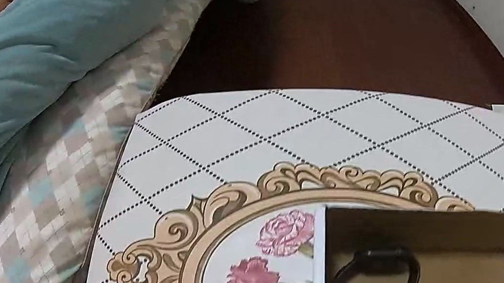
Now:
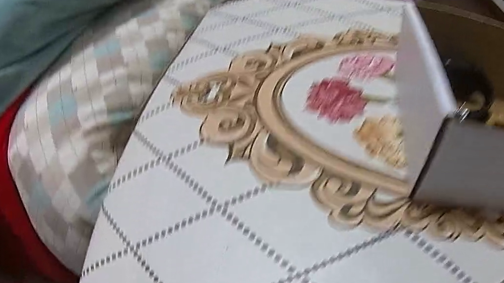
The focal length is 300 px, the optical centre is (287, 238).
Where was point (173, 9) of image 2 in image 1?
[100, 119]
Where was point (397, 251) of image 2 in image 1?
out of view
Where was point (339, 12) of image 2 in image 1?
[268, 130]
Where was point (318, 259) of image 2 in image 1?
out of view
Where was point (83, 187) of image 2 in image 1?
out of view
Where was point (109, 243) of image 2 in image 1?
out of view
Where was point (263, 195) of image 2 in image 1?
out of view
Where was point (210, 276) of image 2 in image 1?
out of view
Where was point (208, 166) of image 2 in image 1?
out of view
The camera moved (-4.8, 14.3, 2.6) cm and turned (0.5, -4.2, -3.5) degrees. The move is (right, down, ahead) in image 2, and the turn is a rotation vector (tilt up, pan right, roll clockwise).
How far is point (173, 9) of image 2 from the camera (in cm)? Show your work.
In image 1: (100, 119)
Lens distortion: too large to triangulate
Depth ≈ 28.2 cm
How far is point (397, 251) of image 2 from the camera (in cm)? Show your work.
In image 1: out of view, so can't triangulate
Depth ≈ 15.6 cm
